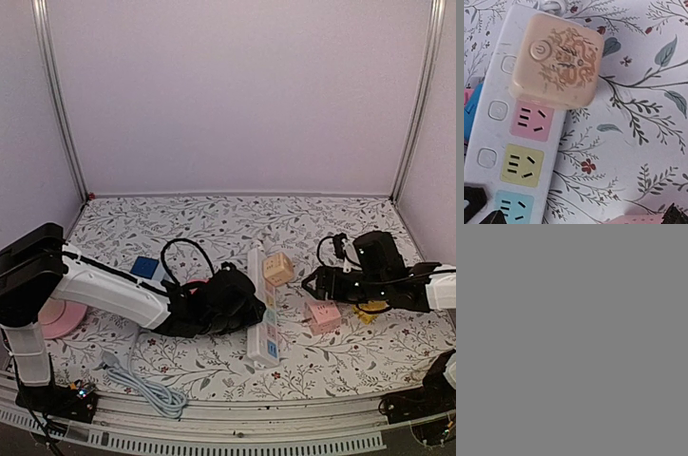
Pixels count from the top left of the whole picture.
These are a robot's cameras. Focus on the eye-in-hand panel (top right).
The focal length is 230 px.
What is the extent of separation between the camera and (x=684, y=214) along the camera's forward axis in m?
0.080

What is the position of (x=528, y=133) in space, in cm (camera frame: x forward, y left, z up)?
(19.3, 4.0, -1.8)

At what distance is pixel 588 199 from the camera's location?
0.643ft

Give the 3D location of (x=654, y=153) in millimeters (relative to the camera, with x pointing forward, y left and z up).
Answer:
(175, -63, -33)

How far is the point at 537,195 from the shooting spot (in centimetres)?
19.3

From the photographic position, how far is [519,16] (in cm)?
19.4

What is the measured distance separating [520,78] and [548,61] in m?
0.020

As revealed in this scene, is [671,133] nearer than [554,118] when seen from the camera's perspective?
Yes

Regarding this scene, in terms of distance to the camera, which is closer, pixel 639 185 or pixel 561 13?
pixel 639 185

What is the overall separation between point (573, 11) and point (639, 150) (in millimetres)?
180

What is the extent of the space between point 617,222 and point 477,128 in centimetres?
13.3

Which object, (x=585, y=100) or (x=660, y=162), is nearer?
(x=585, y=100)

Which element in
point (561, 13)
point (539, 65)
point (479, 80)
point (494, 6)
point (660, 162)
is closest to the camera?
point (539, 65)

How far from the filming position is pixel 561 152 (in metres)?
0.223

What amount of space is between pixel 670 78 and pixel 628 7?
92 millimetres

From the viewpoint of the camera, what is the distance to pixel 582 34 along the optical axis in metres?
0.145

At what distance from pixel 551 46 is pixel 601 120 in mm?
91

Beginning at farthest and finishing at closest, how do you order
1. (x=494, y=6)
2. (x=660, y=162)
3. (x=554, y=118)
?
(x=494, y=6) > (x=554, y=118) > (x=660, y=162)

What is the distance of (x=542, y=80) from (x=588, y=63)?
32 mm

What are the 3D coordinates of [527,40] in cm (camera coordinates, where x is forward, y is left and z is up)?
(13.8, 3.1, 4.5)

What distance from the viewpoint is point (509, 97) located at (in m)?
0.189

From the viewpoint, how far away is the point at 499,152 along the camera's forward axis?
0.186 metres

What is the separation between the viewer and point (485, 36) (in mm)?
356
